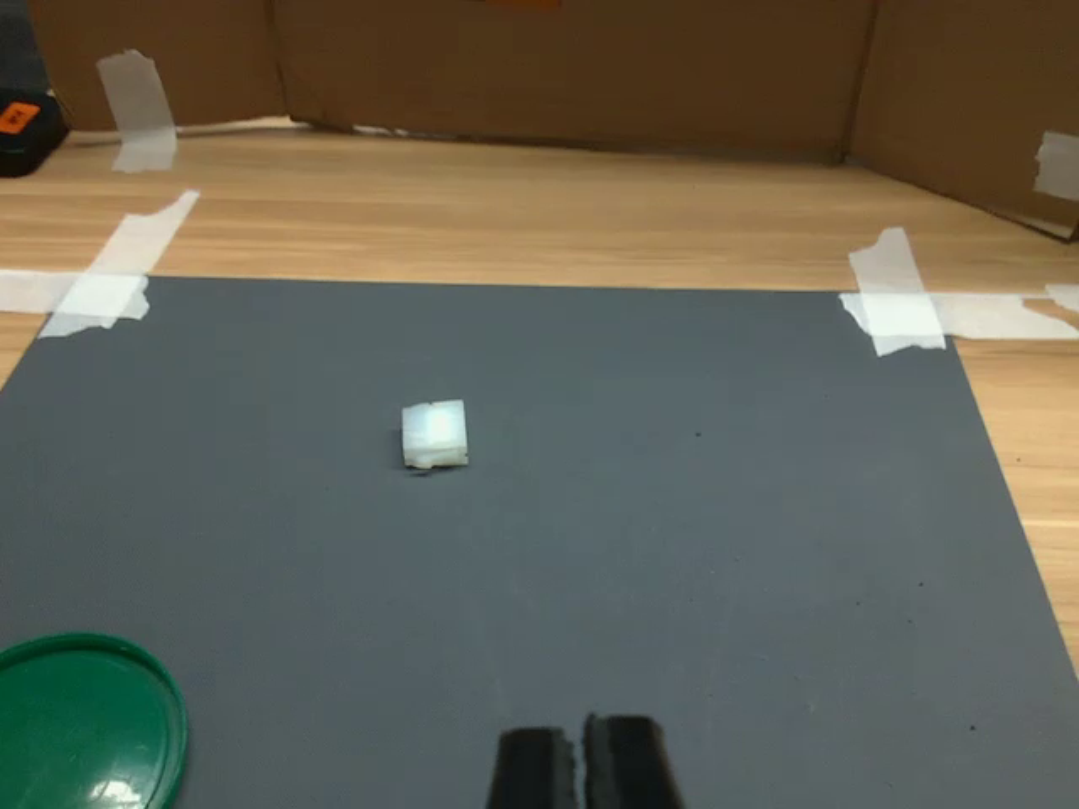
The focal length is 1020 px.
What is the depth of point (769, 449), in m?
0.400
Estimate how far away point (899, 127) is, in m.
0.534
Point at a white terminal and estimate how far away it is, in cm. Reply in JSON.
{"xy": [435, 435], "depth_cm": 39.1}
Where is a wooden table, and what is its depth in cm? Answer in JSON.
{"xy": [558, 209], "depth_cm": 53.1}
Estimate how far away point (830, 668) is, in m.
0.328
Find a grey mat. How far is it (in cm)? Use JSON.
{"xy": [708, 558], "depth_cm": 36.1}
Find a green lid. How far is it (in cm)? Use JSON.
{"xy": [76, 725], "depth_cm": 31.2}
